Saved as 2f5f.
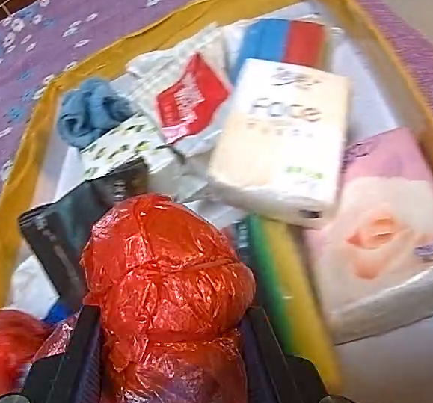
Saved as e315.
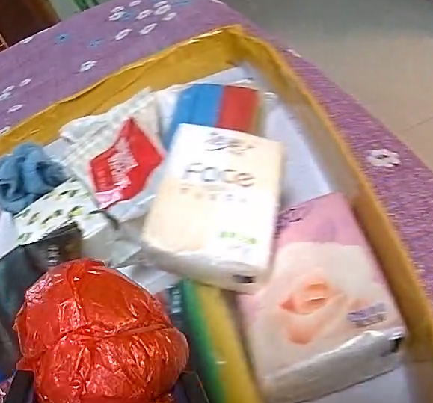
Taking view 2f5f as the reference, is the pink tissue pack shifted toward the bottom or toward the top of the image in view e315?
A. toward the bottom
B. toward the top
A.
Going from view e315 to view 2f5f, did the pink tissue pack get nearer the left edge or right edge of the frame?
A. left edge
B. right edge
B.
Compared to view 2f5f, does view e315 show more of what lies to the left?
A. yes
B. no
B.
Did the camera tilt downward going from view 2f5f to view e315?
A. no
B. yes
A.
